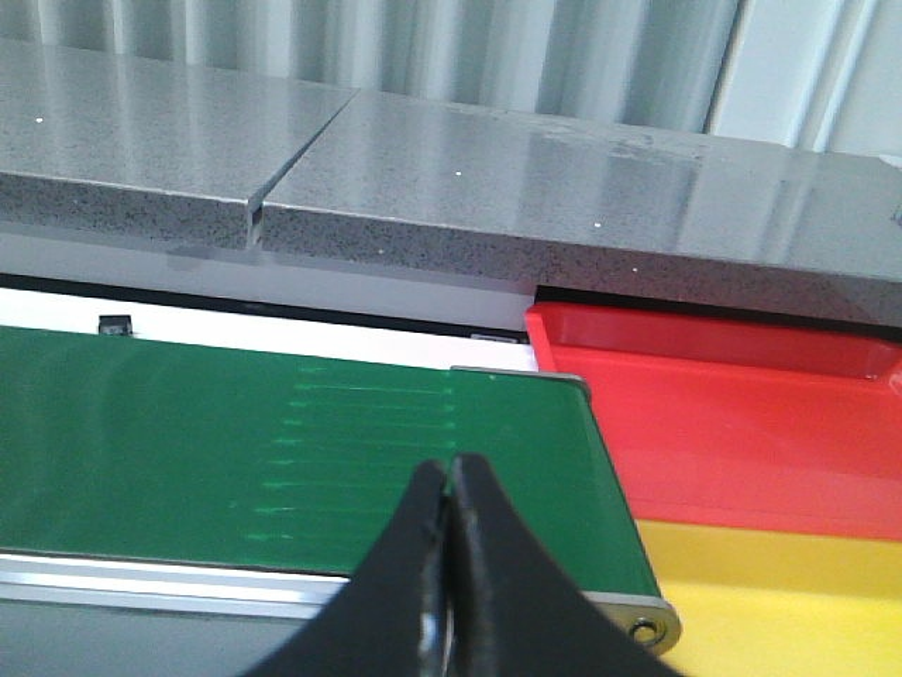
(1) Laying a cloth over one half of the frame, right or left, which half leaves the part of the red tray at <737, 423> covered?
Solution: right
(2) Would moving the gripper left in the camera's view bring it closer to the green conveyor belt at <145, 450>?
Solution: yes
